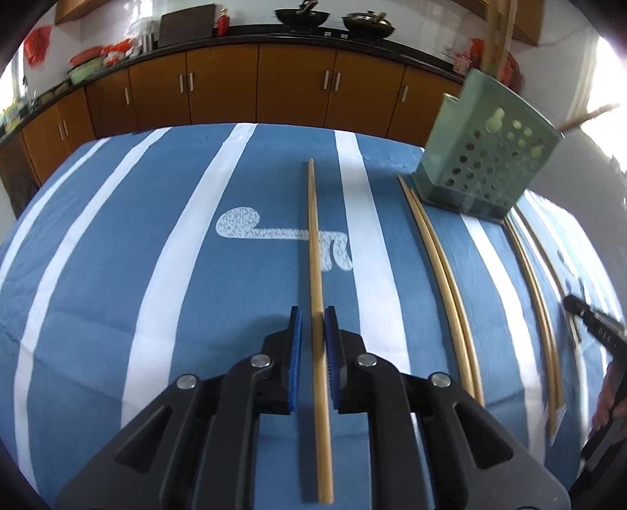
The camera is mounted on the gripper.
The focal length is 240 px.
Where in the image do you see the green perforated utensil holder, and how far from the camera (in metres)?
Answer: (486, 157), 0.16 m
Find a single bamboo chopstick. Give the pixel, then the depth in metres.
Answer: (314, 235), 0.17 m
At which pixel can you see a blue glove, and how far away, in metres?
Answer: No blue glove in view, so I can't say.
Is a blue-and-white striped cloth in the frame? Write 1 for yes and 0 for no.
Answer: 1
